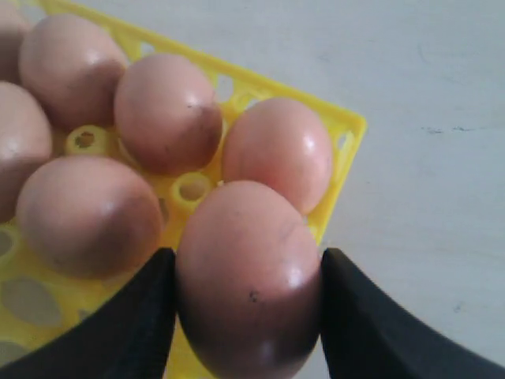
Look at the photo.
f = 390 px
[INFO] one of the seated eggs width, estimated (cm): 4
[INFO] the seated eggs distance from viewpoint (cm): 14
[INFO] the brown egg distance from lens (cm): 9
